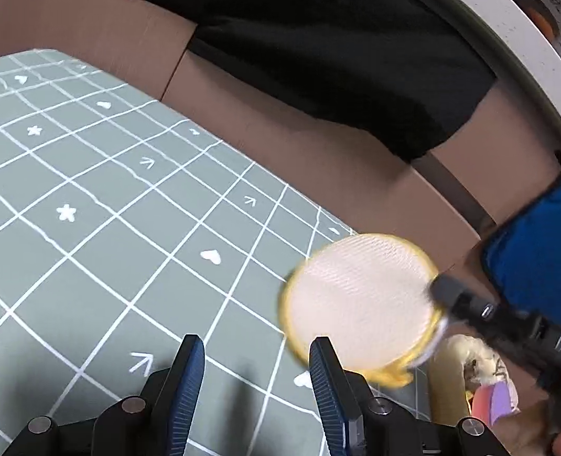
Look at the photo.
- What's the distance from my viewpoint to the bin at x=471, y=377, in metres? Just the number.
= 0.359
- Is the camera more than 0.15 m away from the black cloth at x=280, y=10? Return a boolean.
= true
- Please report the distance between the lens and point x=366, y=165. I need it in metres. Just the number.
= 0.358
